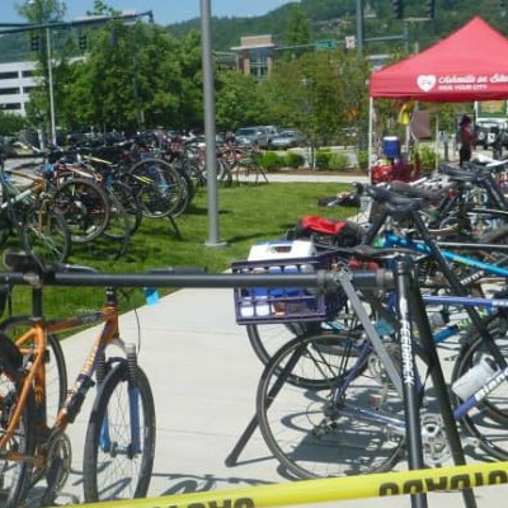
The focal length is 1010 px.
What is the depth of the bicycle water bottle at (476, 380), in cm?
397.7
